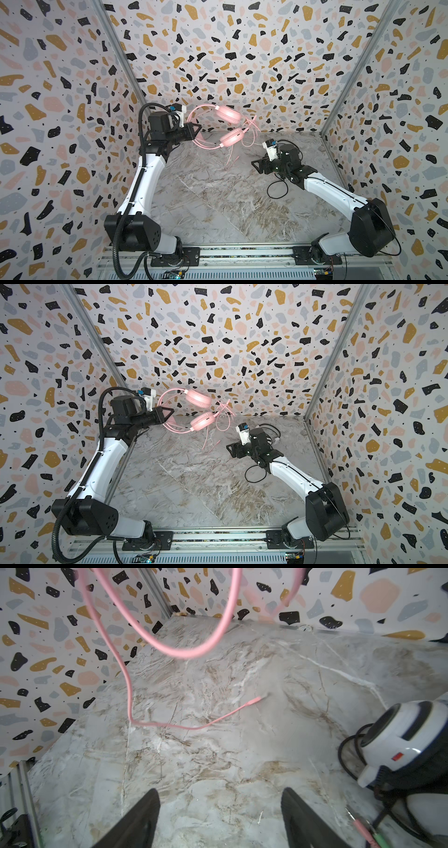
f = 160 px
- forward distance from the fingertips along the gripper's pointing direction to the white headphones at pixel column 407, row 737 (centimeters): 6.8
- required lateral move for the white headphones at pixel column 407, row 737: right
